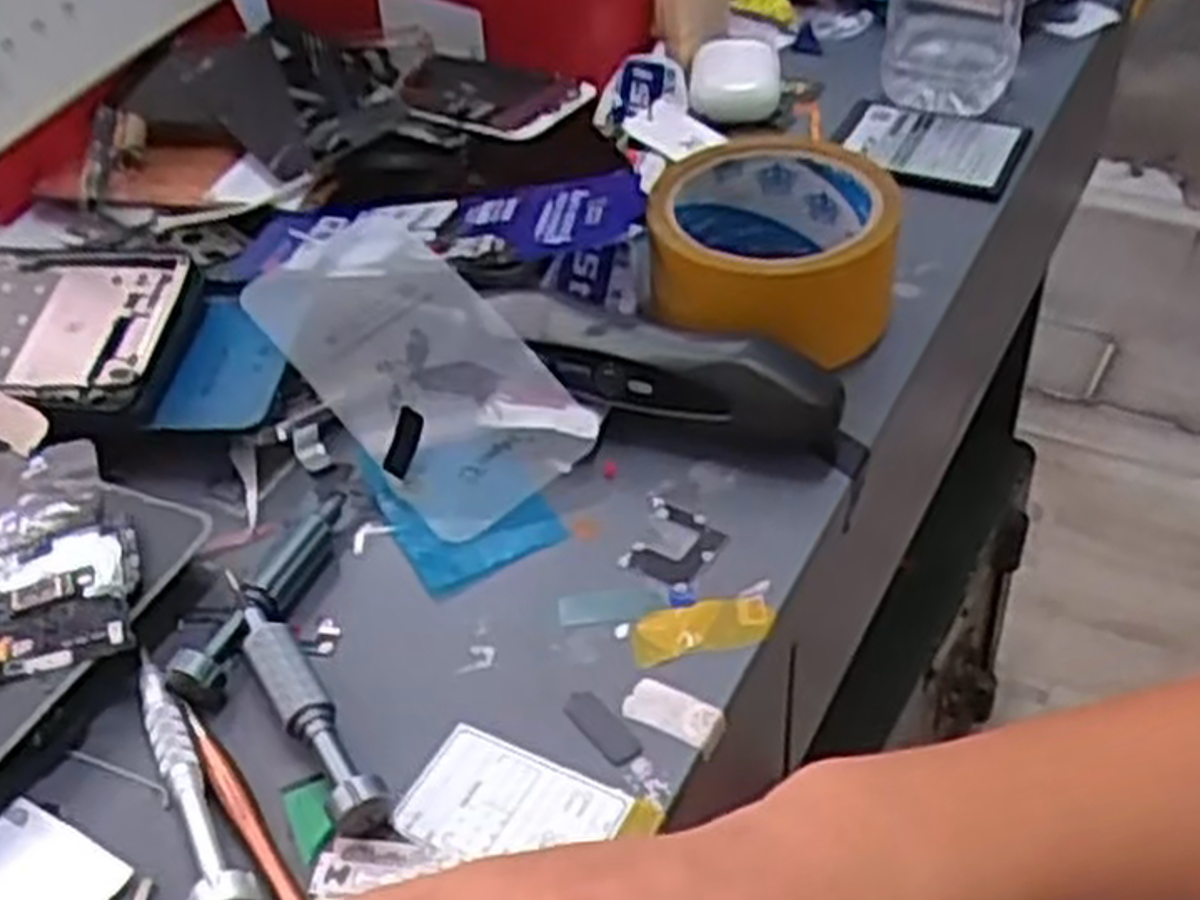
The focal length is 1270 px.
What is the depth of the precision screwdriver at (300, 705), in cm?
37.7
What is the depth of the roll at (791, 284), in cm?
50.3
